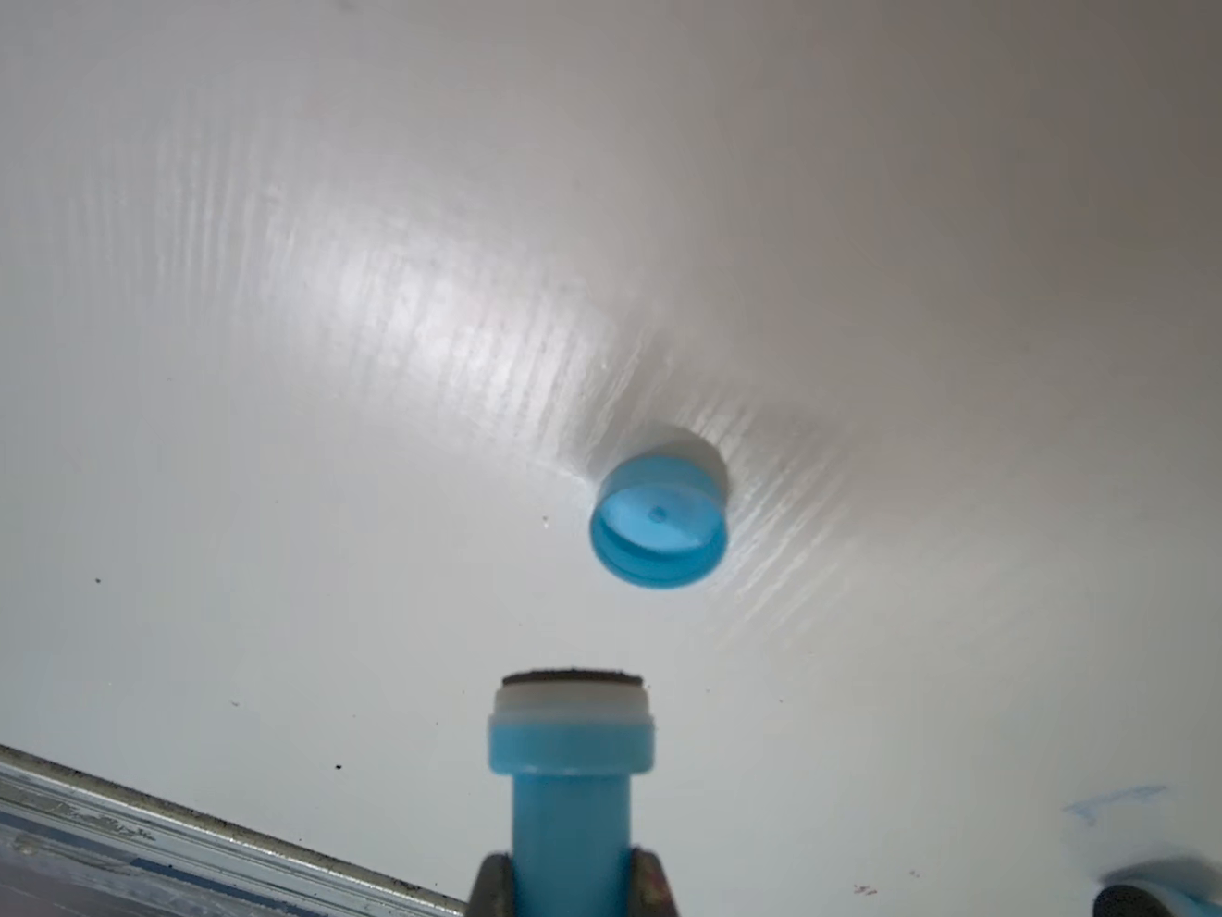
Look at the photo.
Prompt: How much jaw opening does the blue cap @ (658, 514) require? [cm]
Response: roughly 2.5 centimetres

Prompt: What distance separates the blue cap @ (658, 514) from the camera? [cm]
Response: roughly 11.4 centimetres

